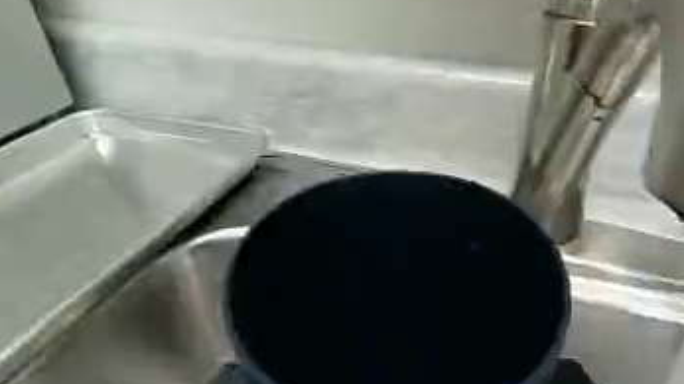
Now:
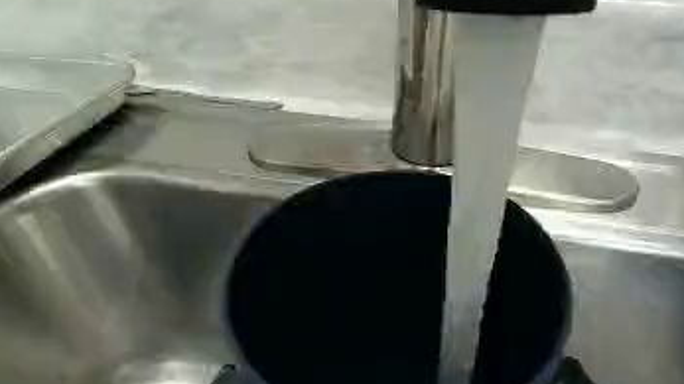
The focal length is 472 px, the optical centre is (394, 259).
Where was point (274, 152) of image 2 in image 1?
hidden
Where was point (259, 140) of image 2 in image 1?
hidden
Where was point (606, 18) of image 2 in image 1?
out of view
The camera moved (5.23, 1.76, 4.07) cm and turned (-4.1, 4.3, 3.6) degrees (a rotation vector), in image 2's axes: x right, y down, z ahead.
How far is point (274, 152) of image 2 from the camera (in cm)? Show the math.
Same point in image 1: hidden, so can't triangulate
Depth by eye ≈ 33.1 cm
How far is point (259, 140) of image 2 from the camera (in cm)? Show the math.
Same point in image 1: hidden, so can't triangulate
Depth by eye ≈ 34.5 cm
